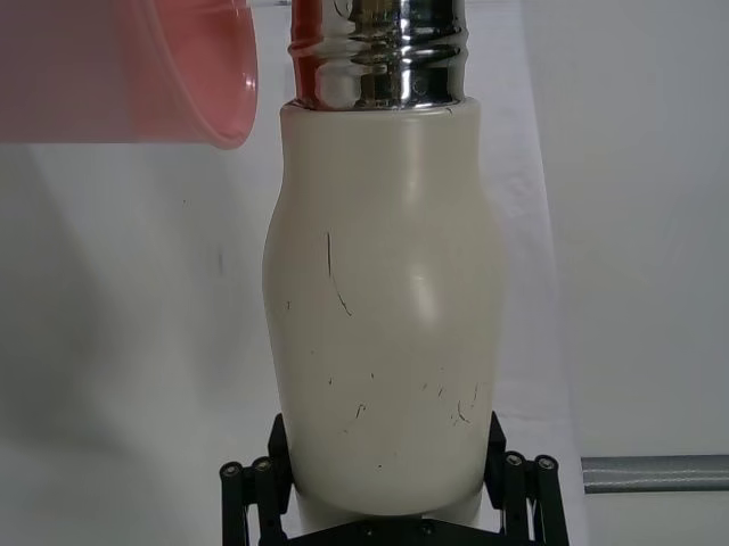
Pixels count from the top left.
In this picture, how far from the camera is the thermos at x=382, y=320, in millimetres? 108 mm, roughly.
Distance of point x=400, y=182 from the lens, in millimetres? Approximately 99 mm.
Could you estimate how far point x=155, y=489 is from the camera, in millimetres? Estimated at 215 mm.
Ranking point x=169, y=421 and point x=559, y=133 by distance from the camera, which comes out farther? Point x=559, y=133 is the farther one.
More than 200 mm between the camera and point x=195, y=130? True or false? False
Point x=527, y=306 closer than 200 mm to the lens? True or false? False
